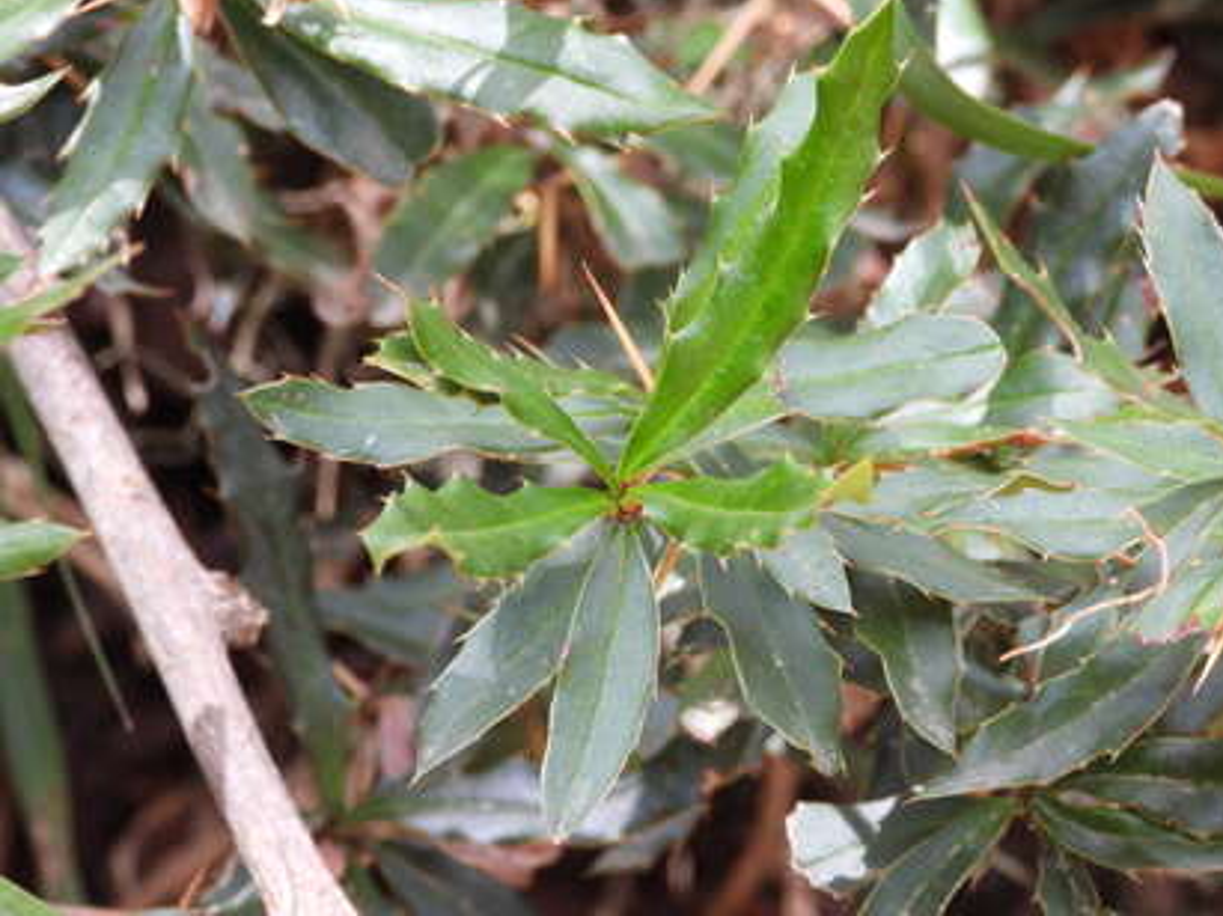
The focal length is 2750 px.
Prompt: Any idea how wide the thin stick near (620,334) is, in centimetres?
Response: 0.1cm.

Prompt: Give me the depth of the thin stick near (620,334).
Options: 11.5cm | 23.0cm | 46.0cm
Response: 23.0cm

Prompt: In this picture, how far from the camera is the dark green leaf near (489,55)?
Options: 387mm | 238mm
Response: 238mm

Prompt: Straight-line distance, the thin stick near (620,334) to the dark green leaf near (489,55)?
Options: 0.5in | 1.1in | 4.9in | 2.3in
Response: 1.1in

